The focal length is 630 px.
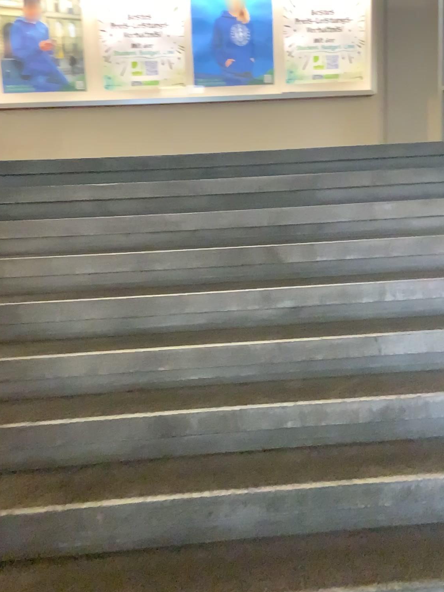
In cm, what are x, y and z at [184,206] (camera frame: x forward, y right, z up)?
(334, -20, 47)

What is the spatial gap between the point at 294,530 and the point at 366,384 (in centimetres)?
65

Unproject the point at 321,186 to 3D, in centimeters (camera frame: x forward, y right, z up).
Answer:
(340, 53, 59)

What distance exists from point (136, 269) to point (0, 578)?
1.48 m

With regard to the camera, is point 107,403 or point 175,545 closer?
point 175,545

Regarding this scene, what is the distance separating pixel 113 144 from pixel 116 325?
5.46ft

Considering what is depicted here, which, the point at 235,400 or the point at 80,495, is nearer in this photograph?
the point at 80,495

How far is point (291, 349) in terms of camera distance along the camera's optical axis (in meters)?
2.47

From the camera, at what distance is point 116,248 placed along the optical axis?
3.04m

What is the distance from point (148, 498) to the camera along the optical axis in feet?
6.09

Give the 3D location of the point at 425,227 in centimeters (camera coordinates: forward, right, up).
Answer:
(306, 98, 33)

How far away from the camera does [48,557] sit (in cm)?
184

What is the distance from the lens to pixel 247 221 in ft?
10.3

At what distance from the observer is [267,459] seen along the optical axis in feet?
6.74

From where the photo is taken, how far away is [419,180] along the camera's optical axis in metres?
3.46

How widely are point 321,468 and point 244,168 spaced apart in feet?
6.69

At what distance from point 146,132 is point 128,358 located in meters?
1.96

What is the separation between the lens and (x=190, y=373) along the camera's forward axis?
2.34 metres

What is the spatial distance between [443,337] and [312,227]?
85cm

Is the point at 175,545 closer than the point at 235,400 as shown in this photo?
Yes

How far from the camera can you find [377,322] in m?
2.64
